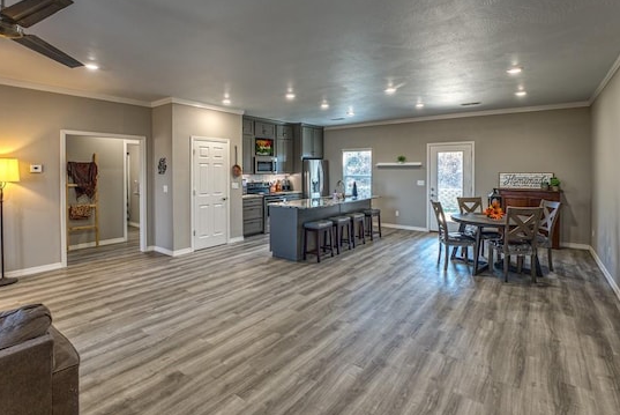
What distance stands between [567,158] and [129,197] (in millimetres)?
9892

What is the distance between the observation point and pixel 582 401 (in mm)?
2239

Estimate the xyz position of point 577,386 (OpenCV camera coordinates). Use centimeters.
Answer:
(181, 120, 239)

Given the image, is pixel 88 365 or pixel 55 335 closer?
pixel 55 335

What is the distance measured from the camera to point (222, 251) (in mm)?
6393

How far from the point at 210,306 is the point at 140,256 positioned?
3031mm

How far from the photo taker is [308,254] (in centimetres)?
603

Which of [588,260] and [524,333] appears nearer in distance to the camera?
[524,333]

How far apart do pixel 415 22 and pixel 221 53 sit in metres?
2.01

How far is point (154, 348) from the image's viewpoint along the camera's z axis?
2902 mm

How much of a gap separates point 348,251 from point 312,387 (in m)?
3.99

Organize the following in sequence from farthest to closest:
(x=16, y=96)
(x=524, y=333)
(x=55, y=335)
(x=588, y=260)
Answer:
(x=588, y=260), (x=16, y=96), (x=524, y=333), (x=55, y=335)

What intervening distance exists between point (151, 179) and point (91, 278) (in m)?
2.20

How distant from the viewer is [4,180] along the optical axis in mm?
4456

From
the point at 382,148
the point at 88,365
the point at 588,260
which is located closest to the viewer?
the point at 88,365

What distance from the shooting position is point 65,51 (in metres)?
3.55

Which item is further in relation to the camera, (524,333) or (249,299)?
(249,299)

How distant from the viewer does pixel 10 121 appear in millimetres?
4729

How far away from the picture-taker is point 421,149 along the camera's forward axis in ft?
26.9

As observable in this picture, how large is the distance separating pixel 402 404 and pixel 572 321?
228 centimetres

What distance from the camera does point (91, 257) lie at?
6.06m

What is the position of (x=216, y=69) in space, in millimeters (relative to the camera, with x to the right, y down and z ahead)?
(-1162, -1710, 4253)

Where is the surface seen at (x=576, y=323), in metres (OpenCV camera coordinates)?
(2.56, 1.10, 3.38)
